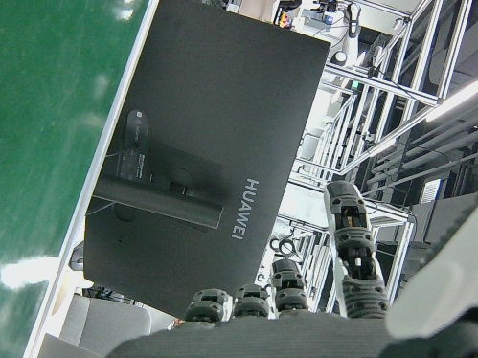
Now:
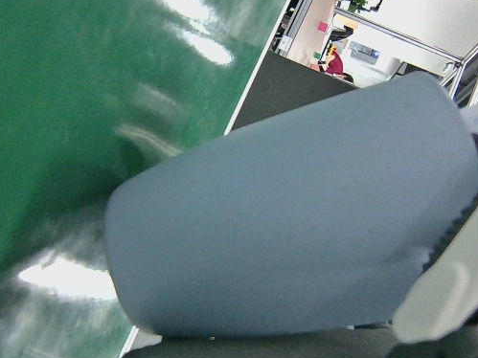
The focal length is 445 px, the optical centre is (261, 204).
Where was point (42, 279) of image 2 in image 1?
out of view
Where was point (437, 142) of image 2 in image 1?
out of view
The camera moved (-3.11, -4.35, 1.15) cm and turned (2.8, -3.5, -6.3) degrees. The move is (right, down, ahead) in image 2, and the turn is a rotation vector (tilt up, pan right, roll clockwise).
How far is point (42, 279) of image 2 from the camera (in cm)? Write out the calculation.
Match in image 1: out of view, so can't triangulate
Depth by eye ~ 12.2 cm
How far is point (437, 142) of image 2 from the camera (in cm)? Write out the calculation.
Match in image 1: out of view, so can't triangulate
Depth by eye ~ 10.0 cm
